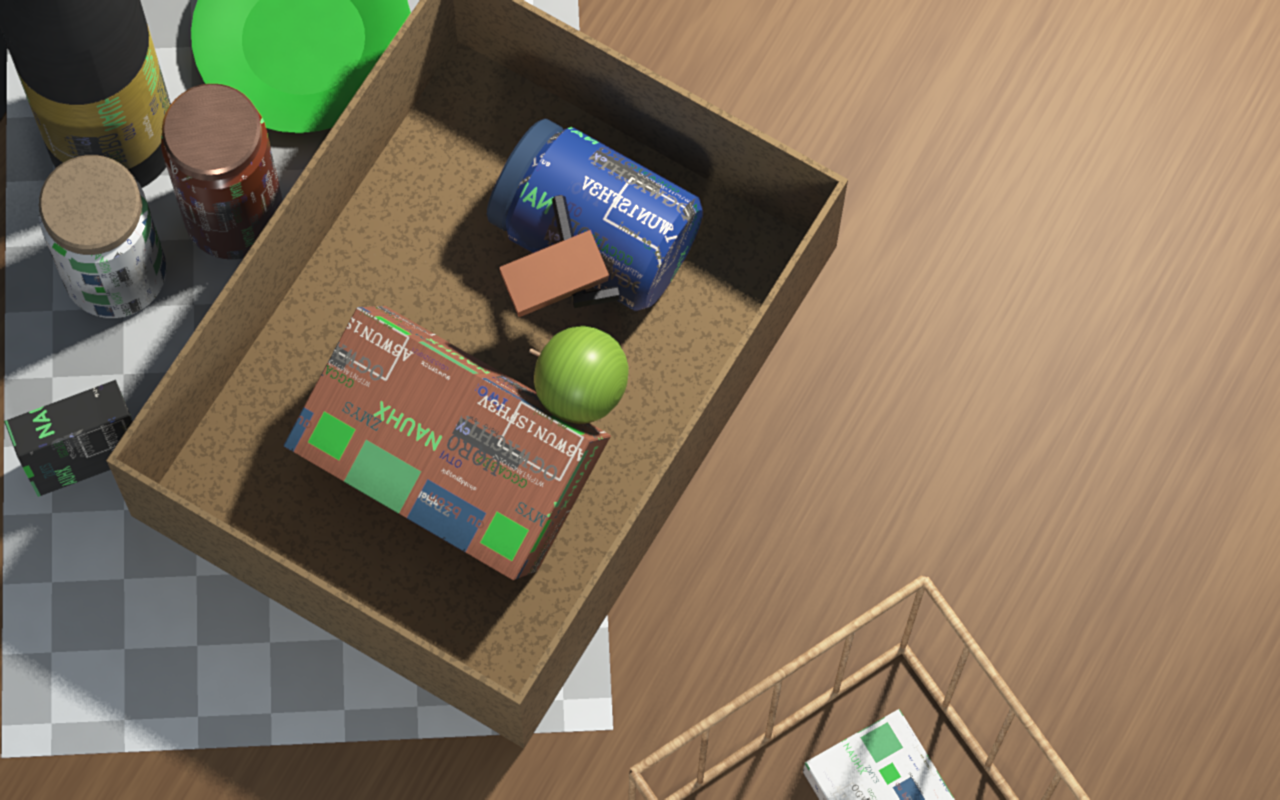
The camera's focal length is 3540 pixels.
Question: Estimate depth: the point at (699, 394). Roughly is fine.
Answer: around 8 ft

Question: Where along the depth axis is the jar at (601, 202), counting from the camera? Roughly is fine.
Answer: around 7 ft

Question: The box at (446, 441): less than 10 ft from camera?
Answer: yep

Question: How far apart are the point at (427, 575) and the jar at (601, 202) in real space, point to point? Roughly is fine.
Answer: around 1 ft

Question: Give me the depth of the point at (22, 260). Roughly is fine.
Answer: around 8 ft

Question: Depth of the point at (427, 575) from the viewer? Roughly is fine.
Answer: around 8 ft

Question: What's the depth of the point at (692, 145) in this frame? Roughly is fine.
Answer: around 8 ft

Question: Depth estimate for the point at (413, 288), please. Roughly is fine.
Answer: around 8 ft

